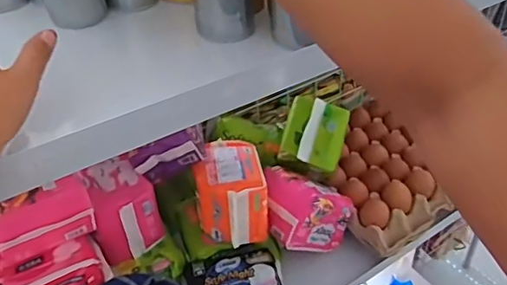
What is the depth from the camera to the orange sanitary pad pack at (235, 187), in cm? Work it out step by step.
Opposite edges: (225, 140), (238, 247)
Actual size across the line of sight ≈ 14.3 cm
Apparent size = √((238 − 225)² + (247 − 140)²) = 108 px
Focal length ≈ 510 px
Distance = focal length × actual size ÷ apparent size = 510 × 14.3 ÷ 108 = 67.5 cm
